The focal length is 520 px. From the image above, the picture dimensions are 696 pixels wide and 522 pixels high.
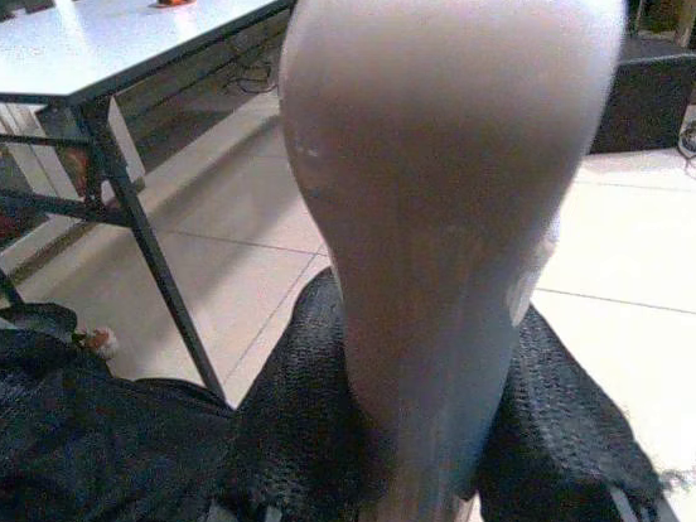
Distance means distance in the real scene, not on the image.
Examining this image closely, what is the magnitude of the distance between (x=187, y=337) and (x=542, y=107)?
980 mm

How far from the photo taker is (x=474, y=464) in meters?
0.07

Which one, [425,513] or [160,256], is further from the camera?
[160,256]

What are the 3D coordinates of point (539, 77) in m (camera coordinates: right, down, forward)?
(0.019, -0.018, 0.051)

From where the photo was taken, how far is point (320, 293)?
0.07 m

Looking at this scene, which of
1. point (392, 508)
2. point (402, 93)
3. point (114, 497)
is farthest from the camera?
point (114, 497)

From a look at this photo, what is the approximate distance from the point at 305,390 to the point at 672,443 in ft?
3.35

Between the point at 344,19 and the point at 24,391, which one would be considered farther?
the point at 24,391

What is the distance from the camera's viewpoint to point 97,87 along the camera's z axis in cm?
68.8

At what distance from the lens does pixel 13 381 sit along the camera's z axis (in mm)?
901

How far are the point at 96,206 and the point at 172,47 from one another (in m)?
0.27

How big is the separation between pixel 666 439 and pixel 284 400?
3.355ft

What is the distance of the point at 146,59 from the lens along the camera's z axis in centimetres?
74.6

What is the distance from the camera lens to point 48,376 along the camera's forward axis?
3.002ft

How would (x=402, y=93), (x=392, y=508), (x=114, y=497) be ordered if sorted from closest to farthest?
(x=402, y=93) < (x=392, y=508) < (x=114, y=497)

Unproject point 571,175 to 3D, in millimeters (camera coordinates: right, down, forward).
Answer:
(28, -10, 62)

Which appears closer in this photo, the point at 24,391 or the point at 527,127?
the point at 527,127

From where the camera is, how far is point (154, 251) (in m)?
0.85

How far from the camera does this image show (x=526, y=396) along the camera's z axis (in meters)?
0.06

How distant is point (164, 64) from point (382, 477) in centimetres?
84.6

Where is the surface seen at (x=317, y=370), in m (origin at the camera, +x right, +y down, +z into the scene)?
(-0.004, 0.013, 0.063)

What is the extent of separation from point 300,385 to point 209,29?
2.947ft

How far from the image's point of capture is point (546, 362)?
0.06 metres
